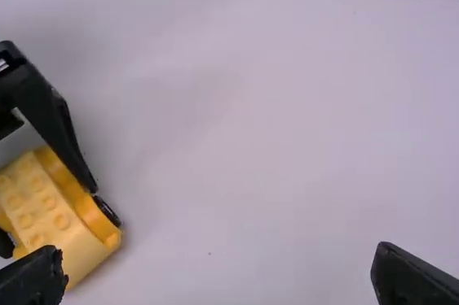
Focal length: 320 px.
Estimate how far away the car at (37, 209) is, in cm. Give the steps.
Physical span ≈ 8.9 cm
Edges: (1, 168), (92, 270)
Span in pixels = √((92 - 1)² + (270 - 168)²) = 137 px
Depth = focal length · physical span / span in pixels = 320 · 8.9 / 137 = 20.8 cm
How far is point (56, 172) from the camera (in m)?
0.21
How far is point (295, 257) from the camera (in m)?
0.21
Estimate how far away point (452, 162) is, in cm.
23.7
